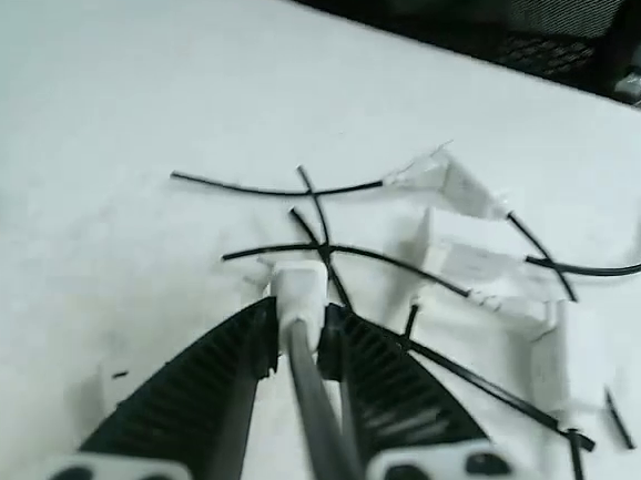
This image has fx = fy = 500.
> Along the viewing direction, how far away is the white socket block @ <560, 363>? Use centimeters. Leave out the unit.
24.4
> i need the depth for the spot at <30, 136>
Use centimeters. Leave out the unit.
32.1
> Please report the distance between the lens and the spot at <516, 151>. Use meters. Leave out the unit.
0.347
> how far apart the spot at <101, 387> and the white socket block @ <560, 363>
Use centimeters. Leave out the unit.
21.2
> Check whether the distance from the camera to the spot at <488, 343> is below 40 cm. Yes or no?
yes
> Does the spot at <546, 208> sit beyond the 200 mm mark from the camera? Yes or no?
yes
